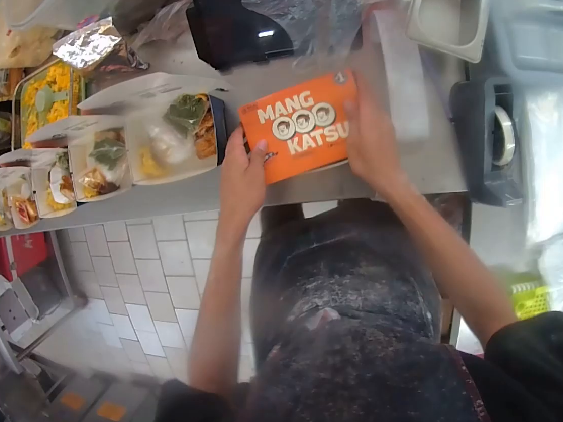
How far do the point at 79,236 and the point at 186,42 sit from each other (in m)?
1.506

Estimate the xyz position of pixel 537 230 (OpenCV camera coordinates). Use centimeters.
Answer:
(44.7, 3.2, 41.2)

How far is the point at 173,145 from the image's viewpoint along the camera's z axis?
0.492 m

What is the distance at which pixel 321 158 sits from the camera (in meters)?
0.442

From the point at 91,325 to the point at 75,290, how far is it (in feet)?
0.777

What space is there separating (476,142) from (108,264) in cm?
178.8

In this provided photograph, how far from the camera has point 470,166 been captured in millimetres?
424

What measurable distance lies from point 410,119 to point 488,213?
26.7 centimetres

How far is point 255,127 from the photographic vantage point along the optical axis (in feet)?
1.444

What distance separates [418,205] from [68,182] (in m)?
0.663

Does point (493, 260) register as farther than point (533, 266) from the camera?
Yes

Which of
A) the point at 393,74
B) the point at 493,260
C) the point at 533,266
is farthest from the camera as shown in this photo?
the point at 493,260

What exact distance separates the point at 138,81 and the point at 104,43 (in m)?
0.169

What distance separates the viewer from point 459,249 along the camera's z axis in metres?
0.337

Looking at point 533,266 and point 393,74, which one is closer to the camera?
point 393,74

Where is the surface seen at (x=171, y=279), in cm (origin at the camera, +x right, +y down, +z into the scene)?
(-59.3, 35.3, 155.7)

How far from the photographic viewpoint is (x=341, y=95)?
0.410 m

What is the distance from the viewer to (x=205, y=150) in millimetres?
498

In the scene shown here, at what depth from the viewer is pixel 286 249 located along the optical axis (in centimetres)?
57.8

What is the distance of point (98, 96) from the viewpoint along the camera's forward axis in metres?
0.393

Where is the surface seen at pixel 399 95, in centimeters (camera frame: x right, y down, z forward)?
(16.0, -16.5, 39.3)

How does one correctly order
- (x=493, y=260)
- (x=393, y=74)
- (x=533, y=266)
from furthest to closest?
(x=493, y=260) > (x=533, y=266) > (x=393, y=74)

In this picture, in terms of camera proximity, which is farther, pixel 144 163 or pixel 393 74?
pixel 144 163
